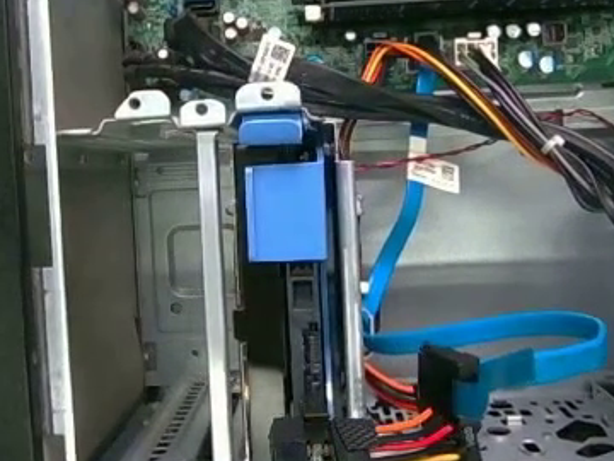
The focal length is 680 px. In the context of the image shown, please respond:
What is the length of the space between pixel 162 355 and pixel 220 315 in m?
0.168

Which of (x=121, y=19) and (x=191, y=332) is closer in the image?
(x=121, y=19)

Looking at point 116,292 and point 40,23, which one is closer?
point 40,23

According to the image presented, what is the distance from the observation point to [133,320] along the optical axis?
1.058 ft

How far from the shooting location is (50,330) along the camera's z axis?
177 mm

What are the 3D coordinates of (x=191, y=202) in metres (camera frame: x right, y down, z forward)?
(-0.058, -0.014, 0.338)

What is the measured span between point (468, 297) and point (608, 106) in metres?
0.114

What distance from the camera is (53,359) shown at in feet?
0.582

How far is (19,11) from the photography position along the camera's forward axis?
0.168m

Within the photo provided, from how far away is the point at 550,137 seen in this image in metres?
0.261

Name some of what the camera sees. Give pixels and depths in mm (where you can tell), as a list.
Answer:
- blue data cable [560, 362]
- drive cage [167, 267]: 341 mm
- disk [289, 284]: 189 mm

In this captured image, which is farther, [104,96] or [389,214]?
[389,214]

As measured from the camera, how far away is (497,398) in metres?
0.340

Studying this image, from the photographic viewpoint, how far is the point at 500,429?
303mm

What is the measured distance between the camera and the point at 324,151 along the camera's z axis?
0.191 m

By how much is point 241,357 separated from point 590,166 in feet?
0.522

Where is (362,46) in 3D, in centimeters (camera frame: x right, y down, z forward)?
(2.6, -8.6, 31.3)

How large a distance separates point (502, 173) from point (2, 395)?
25.2 centimetres
